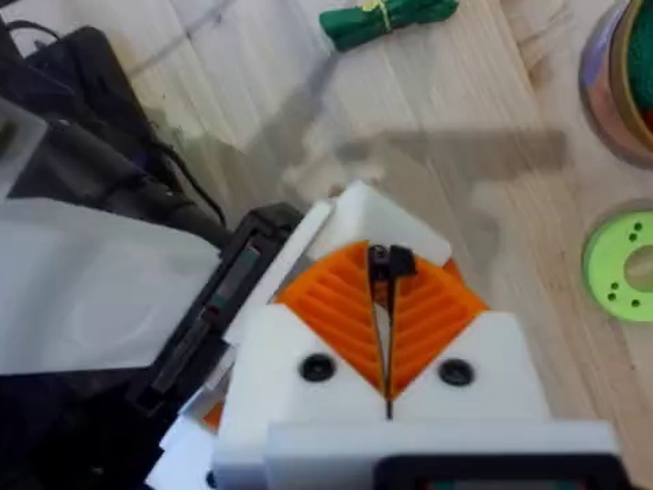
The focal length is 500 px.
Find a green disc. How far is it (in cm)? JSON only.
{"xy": [641, 291], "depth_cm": 38.5}
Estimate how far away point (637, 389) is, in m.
0.418
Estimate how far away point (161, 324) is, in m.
0.194
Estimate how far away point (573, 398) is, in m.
0.423
